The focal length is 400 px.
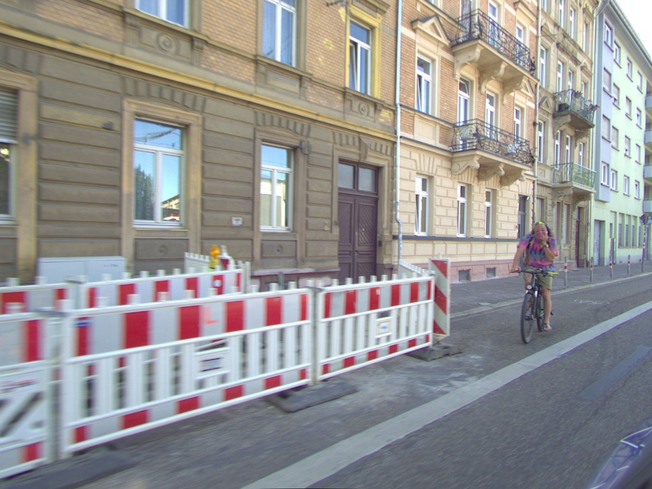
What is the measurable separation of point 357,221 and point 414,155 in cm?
291

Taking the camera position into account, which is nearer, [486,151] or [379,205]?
[379,205]

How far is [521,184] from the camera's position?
17.3 m

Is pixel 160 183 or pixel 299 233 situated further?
pixel 299 233

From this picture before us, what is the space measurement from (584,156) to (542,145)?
19.9 feet

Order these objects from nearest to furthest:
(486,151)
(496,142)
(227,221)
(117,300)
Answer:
(117,300), (227,221), (486,151), (496,142)

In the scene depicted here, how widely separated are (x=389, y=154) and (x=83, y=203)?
7804 mm

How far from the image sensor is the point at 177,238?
23.9 feet

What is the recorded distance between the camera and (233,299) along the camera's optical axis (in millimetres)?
8043

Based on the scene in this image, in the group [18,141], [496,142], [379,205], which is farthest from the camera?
[496,142]

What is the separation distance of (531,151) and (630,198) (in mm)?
18160

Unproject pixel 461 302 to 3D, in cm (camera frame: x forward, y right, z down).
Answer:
(960, 315, 129)

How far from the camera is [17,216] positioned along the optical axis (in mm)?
5734

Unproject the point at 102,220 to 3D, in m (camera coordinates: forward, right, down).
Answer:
(6.40, -3.63, -0.37)

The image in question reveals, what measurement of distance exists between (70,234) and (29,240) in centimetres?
54

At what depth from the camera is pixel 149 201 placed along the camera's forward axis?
754cm

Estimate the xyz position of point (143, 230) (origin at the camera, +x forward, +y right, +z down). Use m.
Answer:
(6.90, -3.18, -0.23)

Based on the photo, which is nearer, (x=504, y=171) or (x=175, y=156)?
(x=175, y=156)

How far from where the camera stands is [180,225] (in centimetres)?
757

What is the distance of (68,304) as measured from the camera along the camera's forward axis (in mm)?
3593

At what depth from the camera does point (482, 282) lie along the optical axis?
1373 centimetres

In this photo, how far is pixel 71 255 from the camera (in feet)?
19.2

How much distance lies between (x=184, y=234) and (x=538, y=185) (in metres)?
16.4
